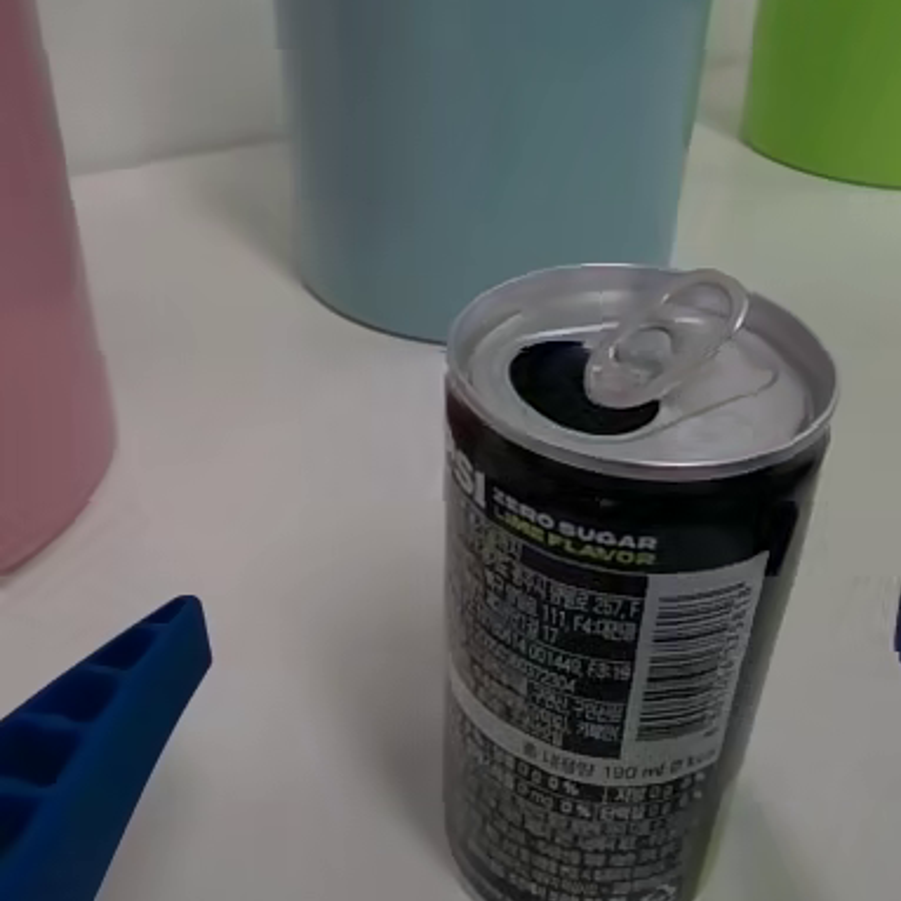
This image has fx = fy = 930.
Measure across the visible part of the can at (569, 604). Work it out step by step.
Actual span ≈ 4.8 cm
Edges: (448, 604), (785, 606)
Span in pixels = √((785 − 448)² + (606 − 604)²) = 337 px
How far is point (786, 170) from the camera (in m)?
0.520
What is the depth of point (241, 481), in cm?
26.0
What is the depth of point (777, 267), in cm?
41.0
